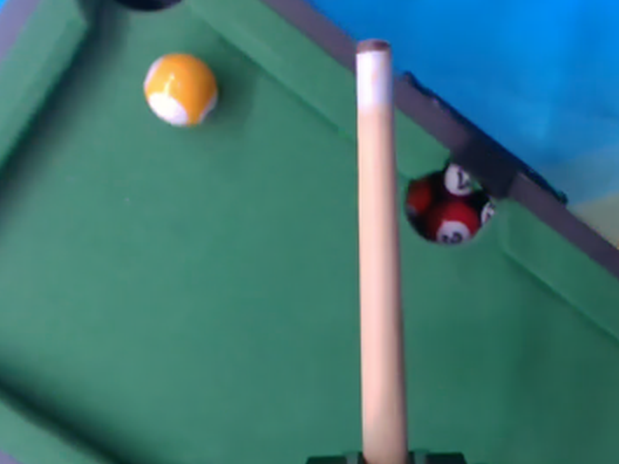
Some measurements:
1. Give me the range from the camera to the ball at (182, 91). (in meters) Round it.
0.28 m
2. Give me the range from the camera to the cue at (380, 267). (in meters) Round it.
0.18 m
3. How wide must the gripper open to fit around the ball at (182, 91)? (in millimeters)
25 mm
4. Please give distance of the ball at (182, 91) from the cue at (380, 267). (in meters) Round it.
0.14 m
